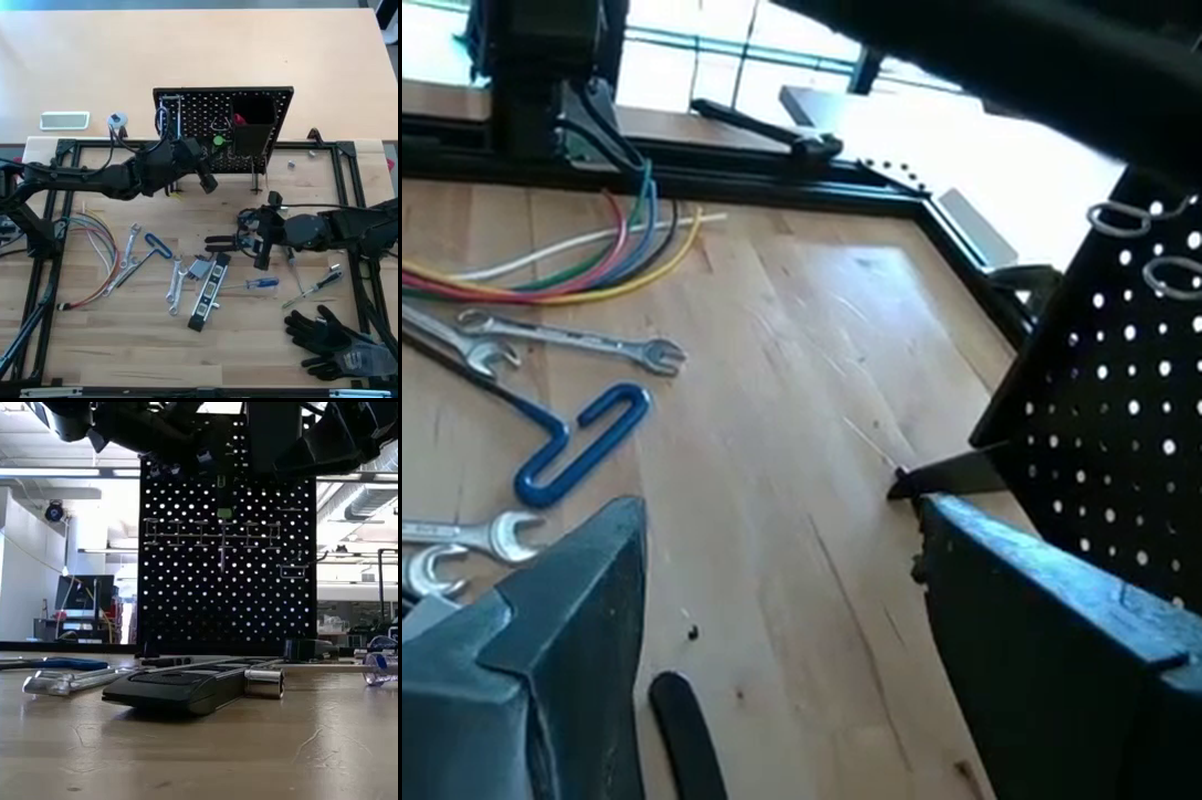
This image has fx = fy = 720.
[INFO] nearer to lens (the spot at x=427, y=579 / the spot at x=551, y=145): the spot at x=427, y=579
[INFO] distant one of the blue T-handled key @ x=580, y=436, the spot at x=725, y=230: the spot at x=725, y=230
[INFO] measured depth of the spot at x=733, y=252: 0.58 meters
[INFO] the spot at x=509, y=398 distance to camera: 0.38 meters
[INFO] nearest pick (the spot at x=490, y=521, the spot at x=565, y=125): the spot at x=490, y=521
